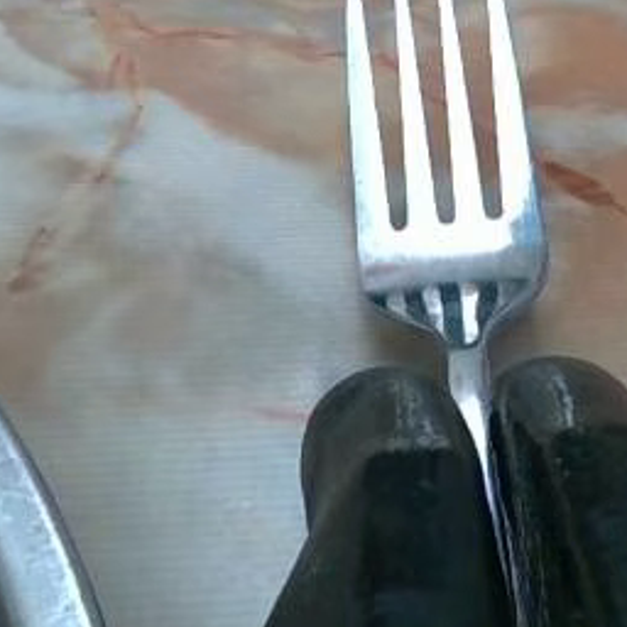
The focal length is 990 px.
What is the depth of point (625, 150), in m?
0.157
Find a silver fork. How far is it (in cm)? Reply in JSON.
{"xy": [454, 275], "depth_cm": 13.5}
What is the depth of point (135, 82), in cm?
16.6
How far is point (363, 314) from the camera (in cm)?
13.5
